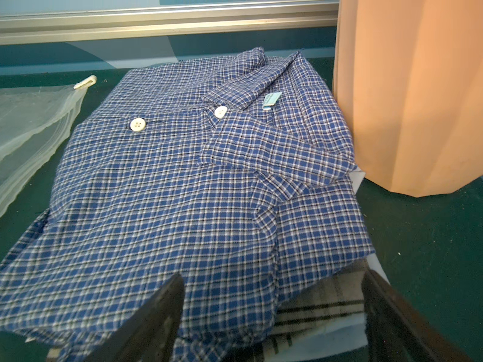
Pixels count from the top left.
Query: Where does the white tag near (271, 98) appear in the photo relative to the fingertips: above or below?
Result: above
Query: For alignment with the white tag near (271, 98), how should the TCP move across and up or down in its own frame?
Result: 0.2cm right, 6.0cm up
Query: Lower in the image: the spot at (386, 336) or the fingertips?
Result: the spot at (386, 336)
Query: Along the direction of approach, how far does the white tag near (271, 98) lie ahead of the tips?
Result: approx. 16.8cm
